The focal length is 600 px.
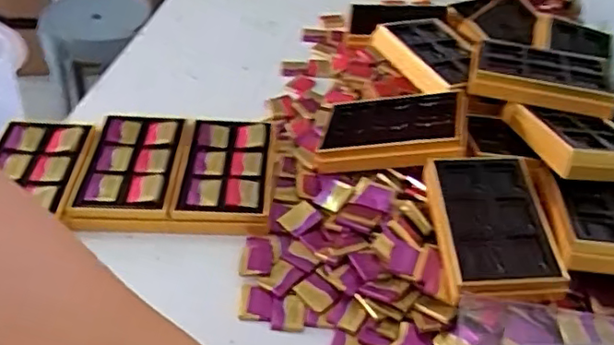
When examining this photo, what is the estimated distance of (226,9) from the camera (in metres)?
1.142

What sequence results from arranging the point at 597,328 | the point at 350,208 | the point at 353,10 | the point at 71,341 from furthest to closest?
the point at 353,10 > the point at 350,208 > the point at 597,328 > the point at 71,341

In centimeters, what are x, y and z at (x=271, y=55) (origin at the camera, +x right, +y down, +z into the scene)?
(-5.6, -18.7, 98.7)

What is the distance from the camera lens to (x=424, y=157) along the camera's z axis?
2.182 feet

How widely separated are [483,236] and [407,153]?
0.143 metres

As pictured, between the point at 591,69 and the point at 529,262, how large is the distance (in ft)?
1.133

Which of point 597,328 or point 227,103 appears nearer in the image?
point 597,328

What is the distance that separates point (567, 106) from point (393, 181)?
23.1cm

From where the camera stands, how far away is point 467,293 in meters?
0.547

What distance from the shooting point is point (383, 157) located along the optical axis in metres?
0.683

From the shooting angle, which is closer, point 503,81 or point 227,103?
point 503,81

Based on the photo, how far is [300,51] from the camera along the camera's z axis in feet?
3.250

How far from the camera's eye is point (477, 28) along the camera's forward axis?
86.6 centimetres

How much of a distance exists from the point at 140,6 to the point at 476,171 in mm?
1305

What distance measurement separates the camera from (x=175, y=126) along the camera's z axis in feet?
2.529

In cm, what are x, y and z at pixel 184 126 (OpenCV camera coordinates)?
(-15.1, -5.6, 76.8)

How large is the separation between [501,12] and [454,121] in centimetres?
24.3

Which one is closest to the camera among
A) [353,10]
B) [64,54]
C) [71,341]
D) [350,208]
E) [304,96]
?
[71,341]

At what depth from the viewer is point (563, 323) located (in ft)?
1.712

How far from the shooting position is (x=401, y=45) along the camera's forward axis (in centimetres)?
85.8

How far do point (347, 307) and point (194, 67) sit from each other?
0.493 m

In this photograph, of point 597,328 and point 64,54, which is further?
point 64,54

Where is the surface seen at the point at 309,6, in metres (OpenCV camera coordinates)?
(0.005, -0.302, 1.119)
